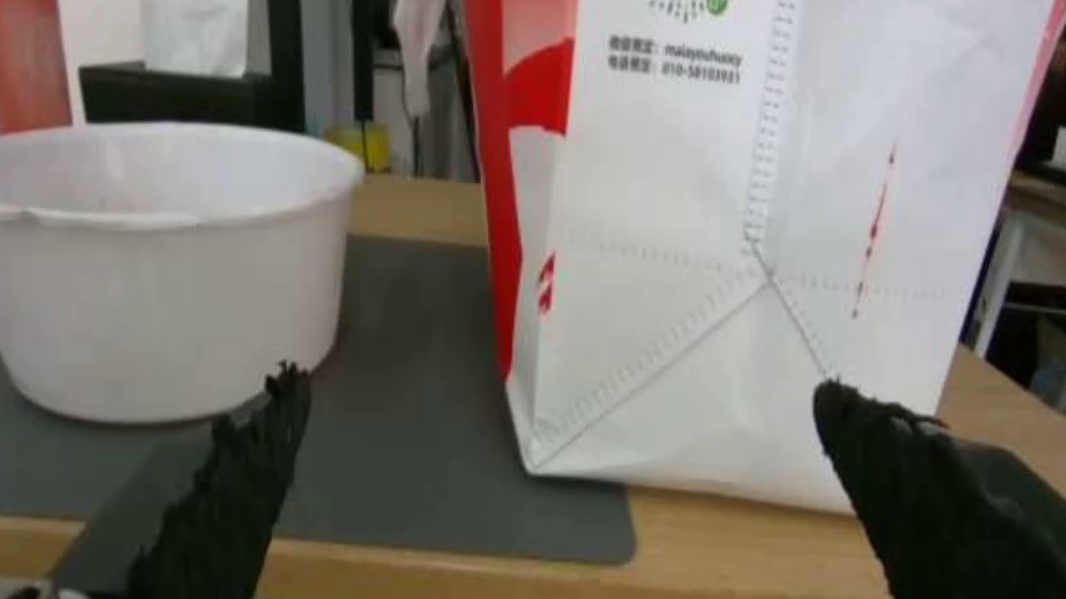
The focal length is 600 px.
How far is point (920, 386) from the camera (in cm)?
29.9
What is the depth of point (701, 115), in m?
0.262
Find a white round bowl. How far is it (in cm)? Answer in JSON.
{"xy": [143, 260], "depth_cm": 28.3}
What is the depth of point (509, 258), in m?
0.316
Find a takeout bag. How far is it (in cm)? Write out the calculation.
Location: (772, 194)
Opposite edges: (488, 226), (993, 226)
Span in pixels = 993 - 488 = 505 px
Real span ~ 24.2 cm
Depth = focal length * real span / span in pixels = 600 * 24.2 / 505 = 28.8 cm
